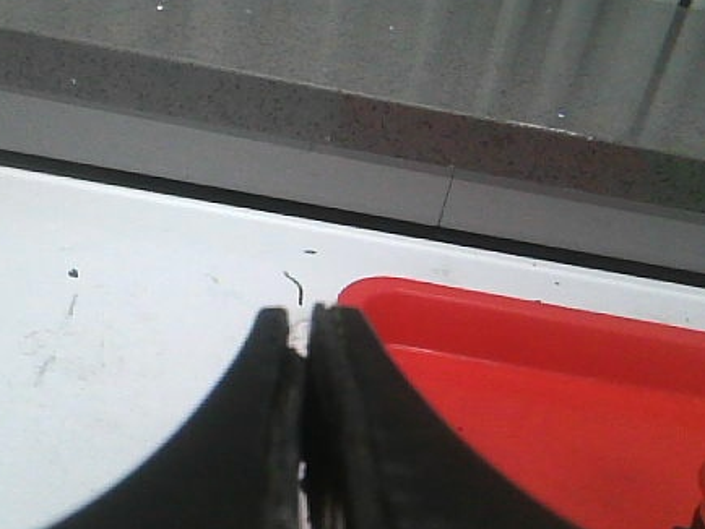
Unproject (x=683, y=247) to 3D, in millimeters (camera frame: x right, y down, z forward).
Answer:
(229, -13, 571)

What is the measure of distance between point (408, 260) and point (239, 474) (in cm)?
46.6

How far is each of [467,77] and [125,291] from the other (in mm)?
308

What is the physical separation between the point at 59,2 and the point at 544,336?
405 millimetres

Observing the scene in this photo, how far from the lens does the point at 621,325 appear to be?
17.98 inches

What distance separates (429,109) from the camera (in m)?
0.518

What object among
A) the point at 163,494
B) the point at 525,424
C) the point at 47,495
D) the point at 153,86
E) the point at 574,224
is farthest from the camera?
the point at 574,224

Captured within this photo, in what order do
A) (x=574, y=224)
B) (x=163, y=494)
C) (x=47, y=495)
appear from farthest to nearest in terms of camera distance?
(x=574, y=224) → (x=47, y=495) → (x=163, y=494)

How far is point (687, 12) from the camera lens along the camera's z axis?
43.87 inches

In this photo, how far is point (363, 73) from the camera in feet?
1.820

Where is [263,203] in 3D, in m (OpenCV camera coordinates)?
(-0.063, -0.043, 0.564)

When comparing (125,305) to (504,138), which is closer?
(125,305)

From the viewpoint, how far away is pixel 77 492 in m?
0.319

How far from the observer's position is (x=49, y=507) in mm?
311

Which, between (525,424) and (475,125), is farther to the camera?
(475,125)

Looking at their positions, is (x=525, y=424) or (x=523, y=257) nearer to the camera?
(x=525, y=424)

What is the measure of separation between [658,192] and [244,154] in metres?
0.281

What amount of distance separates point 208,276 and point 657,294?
31.2 cm

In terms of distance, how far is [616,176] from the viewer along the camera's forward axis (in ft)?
1.779

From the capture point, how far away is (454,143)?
531mm

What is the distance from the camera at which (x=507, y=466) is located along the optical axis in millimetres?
385

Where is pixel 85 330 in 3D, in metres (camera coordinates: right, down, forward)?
(-0.136, 0.033, 0.404)
